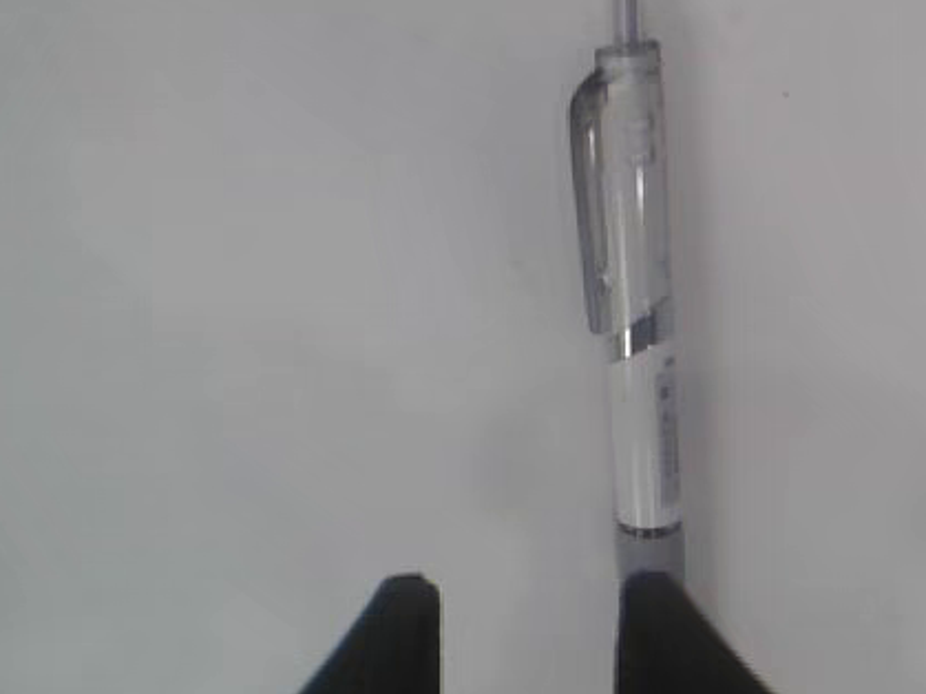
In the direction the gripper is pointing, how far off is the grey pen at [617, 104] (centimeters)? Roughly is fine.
It's 8 cm.
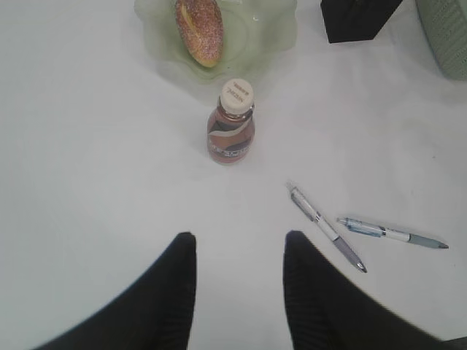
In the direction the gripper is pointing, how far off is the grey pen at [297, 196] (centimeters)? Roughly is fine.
It's 33 cm.
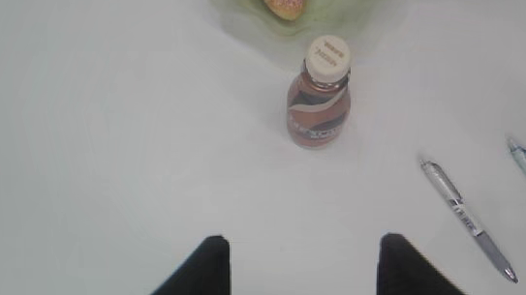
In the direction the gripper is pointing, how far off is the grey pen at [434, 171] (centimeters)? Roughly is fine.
It's 33 cm.
